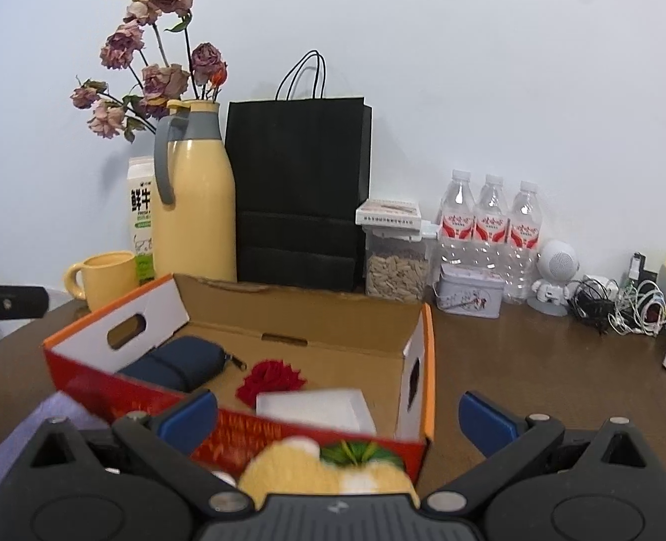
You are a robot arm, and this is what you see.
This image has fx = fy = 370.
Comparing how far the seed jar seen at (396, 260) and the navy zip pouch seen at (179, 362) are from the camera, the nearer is the navy zip pouch.
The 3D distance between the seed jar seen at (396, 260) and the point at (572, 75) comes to 515 millimeters.
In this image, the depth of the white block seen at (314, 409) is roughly 259 millimeters.
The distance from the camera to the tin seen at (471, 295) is 558 millimeters.
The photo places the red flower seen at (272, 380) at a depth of 314 millimeters.
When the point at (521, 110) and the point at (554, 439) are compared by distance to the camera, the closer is the point at (554, 439).
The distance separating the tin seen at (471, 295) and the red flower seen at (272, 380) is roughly 371 millimeters.
